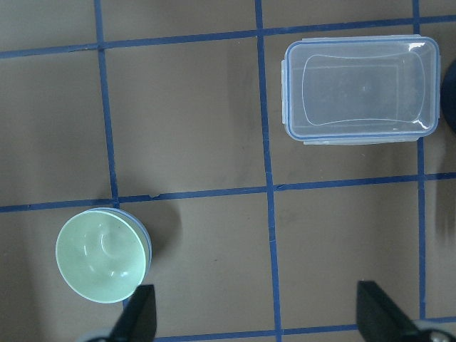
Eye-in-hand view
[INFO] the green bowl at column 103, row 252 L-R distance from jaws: 21.3 centimetres left
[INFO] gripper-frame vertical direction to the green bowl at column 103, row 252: down
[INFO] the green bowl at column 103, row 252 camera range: 52.0 centimetres
